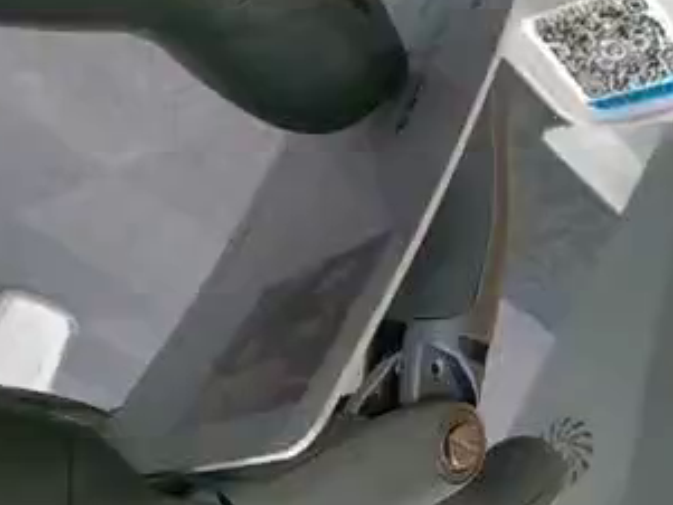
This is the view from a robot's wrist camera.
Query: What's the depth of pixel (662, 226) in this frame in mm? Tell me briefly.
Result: That's 1191 millimetres.
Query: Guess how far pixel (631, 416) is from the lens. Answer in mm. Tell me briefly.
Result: I'd say 1106 millimetres.
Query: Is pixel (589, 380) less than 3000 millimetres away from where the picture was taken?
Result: yes
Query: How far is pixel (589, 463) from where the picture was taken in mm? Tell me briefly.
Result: It's 1118 millimetres away.
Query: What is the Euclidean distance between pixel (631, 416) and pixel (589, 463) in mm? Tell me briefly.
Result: It's about 74 millimetres.
